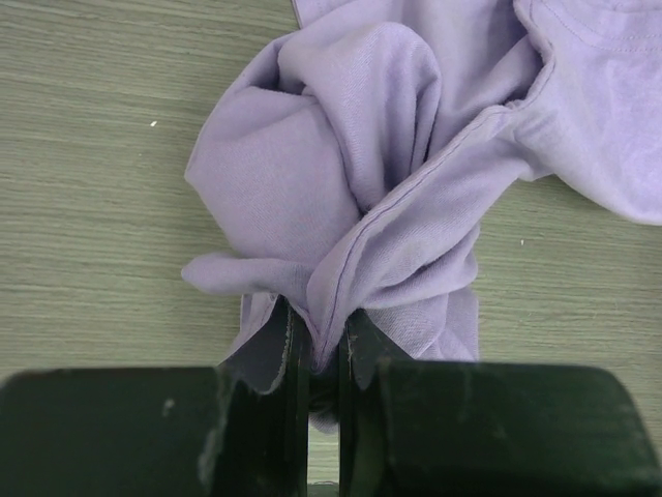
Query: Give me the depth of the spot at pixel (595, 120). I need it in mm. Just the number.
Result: 209
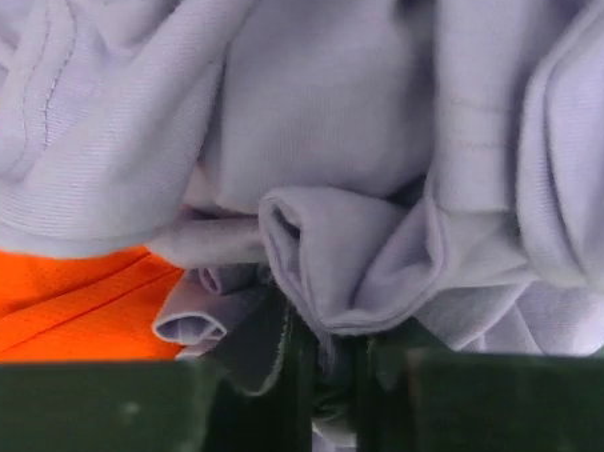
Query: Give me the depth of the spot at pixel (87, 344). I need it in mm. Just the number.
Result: 147
